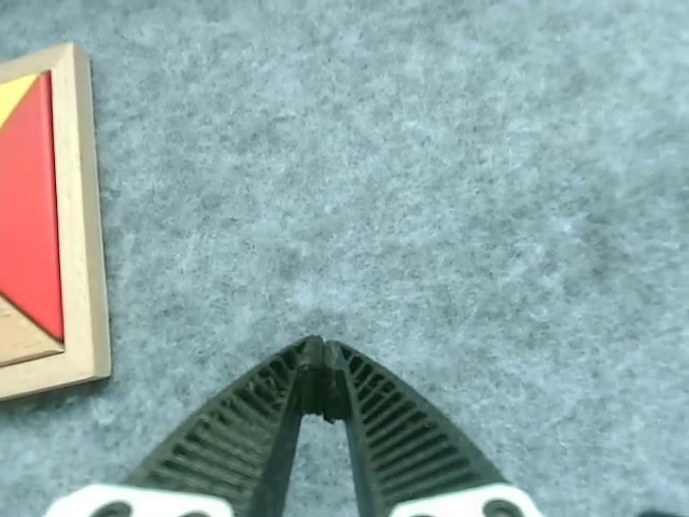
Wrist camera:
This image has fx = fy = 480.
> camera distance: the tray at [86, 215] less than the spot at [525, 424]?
No.
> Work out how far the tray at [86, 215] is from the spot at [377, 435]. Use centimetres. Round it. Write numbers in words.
Twelve centimetres.
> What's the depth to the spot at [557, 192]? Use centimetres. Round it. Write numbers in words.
Fourteen centimetres.
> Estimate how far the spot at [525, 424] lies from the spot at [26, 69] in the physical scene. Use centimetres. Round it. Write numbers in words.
Twenty centimetres.
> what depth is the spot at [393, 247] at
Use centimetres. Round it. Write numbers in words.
Fourteen centimetres.
